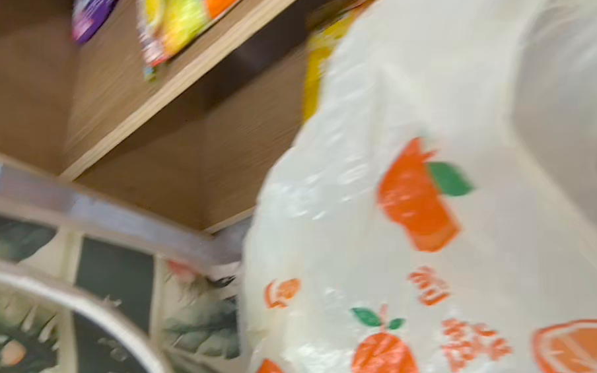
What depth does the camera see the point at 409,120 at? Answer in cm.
21.4 centimetres
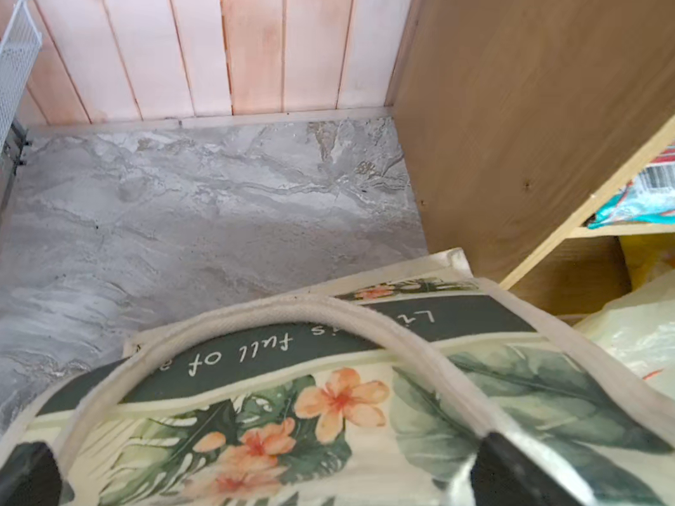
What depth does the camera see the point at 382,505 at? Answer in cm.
12.8 centimetres
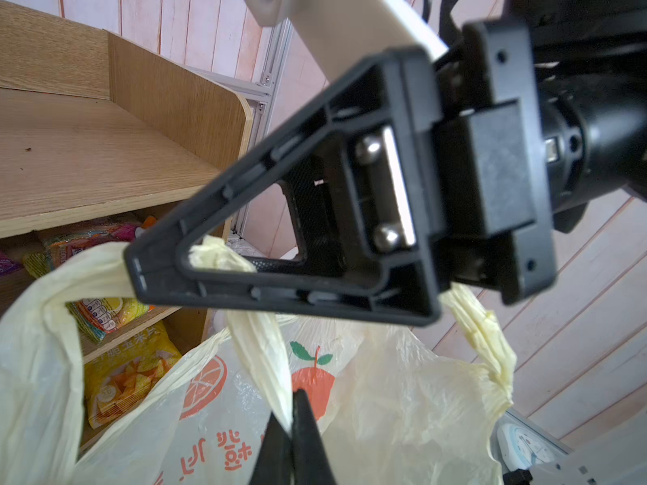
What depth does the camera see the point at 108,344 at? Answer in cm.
24.9 centimetres
